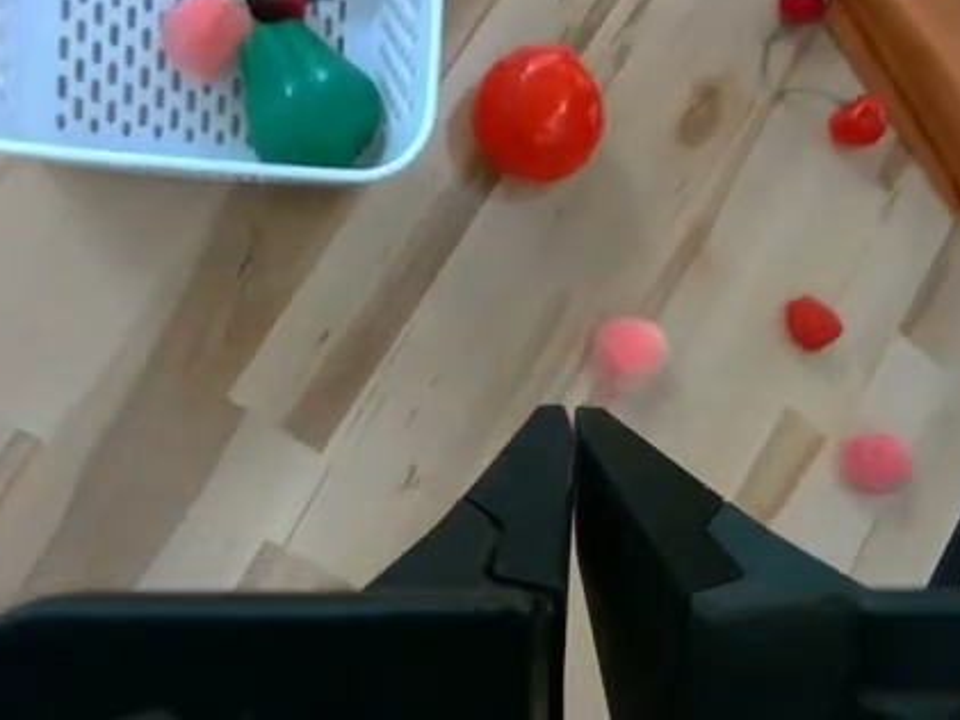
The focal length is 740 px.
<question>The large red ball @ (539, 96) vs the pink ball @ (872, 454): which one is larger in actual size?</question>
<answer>the large red ball</answer>
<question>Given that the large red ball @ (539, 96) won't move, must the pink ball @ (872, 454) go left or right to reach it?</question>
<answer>left</answer>
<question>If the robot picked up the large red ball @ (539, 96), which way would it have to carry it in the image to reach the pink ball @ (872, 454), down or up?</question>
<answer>down</answer>
